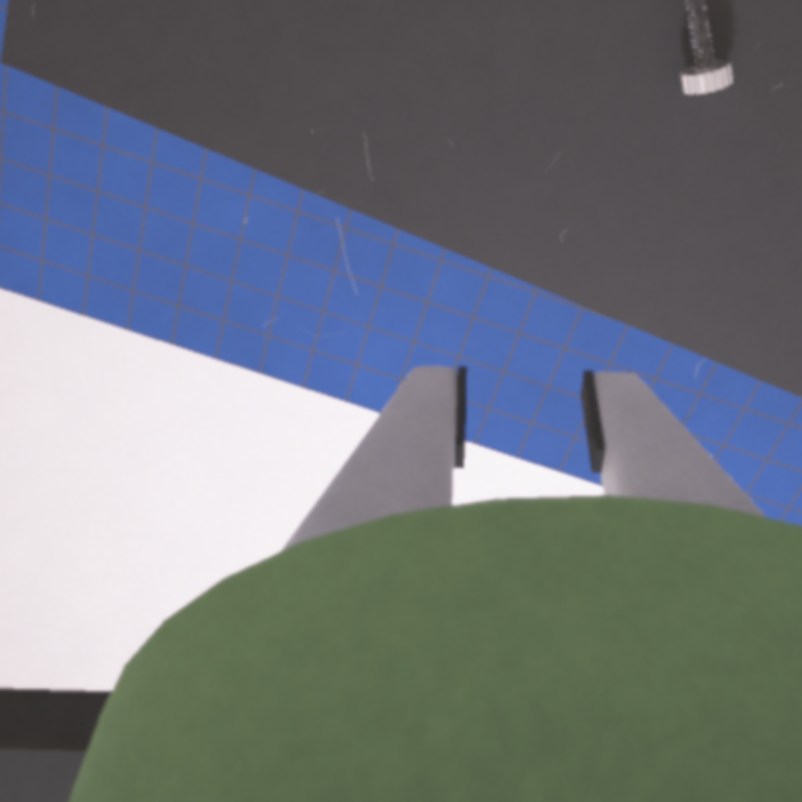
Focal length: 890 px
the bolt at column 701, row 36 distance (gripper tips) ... 16 centimetres
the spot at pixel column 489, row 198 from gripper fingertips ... 16 centimetres
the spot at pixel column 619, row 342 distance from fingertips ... 18 centimetres
